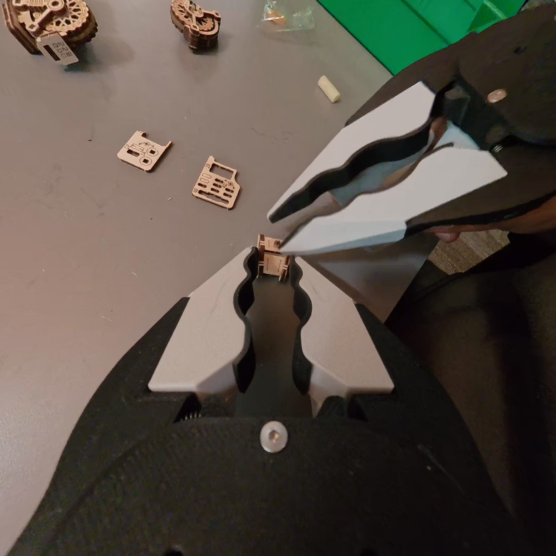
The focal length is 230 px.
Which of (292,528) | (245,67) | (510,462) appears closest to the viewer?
(292,528)

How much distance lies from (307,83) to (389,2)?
135 millimetres

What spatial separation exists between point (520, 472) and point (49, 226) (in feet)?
0.870

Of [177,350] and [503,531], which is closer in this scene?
[503,531]

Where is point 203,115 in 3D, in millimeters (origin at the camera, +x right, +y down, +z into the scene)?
(-59, -130, 186)

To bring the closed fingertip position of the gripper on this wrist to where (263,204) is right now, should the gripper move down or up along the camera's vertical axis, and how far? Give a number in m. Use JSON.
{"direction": "up", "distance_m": 0.041}

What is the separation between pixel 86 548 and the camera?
0.037 metres

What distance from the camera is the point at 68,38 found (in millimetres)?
152

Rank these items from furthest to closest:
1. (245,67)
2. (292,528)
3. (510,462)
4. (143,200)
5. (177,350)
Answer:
(245,67), (143,200), (510,462), (177,350), (292,528)

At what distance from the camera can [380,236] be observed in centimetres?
11.2

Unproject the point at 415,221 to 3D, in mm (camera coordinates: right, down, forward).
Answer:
(60, -25, 102)

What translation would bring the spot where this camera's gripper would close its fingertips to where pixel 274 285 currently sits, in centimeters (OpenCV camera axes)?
(-0.2, 1.9, 0.2)

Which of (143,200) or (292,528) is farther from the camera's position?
(143,200)

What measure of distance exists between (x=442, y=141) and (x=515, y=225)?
7.7 centimetres

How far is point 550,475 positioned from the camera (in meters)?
0.098

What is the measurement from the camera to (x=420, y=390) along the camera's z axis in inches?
2.49

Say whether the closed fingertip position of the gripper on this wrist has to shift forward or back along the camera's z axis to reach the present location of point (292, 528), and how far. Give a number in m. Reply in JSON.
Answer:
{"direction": "back", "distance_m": 0.114}

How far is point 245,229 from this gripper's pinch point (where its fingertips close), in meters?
0.032

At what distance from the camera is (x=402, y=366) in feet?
0.229

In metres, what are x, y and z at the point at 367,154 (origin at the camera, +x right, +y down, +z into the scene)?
(0.047, -0.065, 0.123)

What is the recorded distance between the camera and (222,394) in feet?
0.221

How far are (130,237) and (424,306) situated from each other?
0.217m

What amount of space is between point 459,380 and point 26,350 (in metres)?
0.233

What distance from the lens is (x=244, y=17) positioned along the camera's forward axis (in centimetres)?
24.3

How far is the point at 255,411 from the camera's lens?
128 mm

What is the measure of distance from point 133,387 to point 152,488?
0.027 m

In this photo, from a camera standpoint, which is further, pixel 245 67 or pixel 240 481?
pixel 245 67
